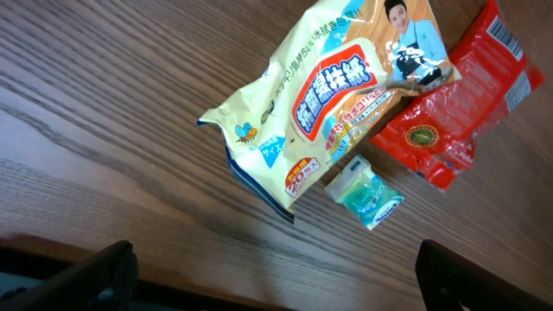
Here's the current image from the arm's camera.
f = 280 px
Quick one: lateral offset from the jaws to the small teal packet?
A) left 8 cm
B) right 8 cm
B
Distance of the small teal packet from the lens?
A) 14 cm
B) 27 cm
B
